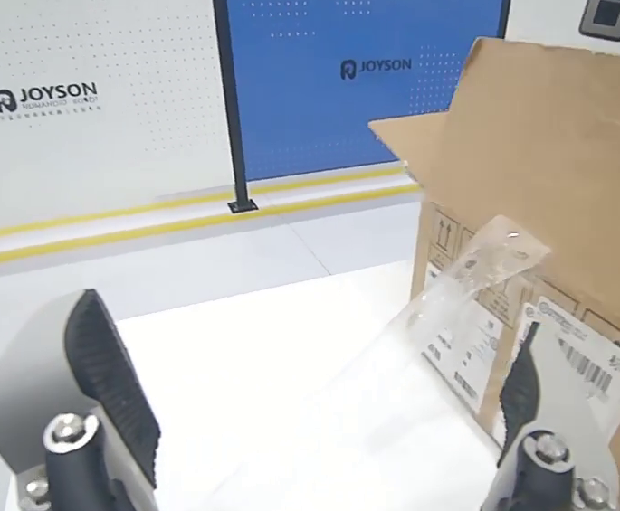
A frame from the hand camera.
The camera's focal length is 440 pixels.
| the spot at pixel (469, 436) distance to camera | 34.0 cm |
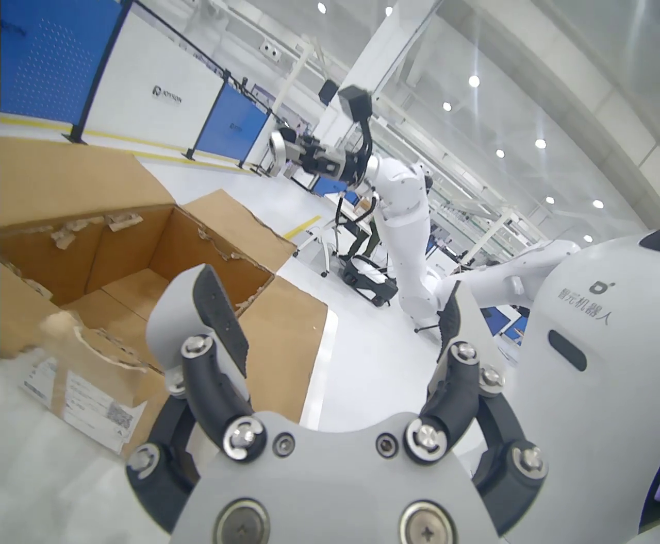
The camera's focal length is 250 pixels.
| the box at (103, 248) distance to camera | 35.7 cm |
